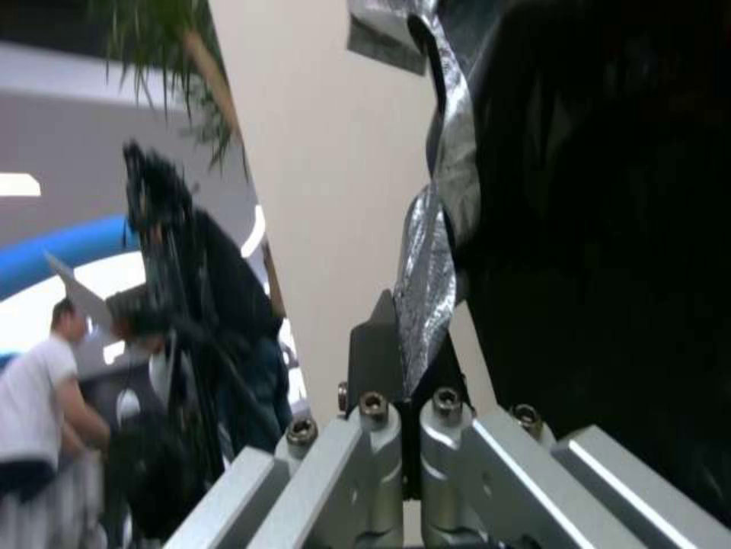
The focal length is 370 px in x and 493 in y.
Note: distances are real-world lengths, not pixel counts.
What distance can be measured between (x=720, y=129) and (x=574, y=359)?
0.386 ft

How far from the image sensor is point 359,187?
1.597 feet

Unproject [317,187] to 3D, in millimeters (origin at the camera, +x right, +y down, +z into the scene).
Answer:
(-71, -102, 552)

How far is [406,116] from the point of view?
1.407ft

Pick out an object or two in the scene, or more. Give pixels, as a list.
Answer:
- crinkled strand (426, 282)

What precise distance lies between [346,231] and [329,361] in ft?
0.541

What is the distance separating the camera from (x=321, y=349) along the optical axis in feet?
1.939

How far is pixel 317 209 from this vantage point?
0.553m

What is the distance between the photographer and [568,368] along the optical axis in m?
0.238

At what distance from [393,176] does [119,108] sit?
12.005ft

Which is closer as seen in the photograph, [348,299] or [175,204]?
[348,299]

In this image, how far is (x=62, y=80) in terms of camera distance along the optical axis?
307.8 cm

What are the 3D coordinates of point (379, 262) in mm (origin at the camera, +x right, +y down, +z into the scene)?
(19, -14, 477)

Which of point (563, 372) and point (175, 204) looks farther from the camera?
point (175, 204)

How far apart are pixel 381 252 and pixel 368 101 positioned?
14.6cm

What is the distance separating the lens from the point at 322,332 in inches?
22.86

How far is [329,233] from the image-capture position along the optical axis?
53.7 cm

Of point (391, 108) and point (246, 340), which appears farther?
point (246, 340)
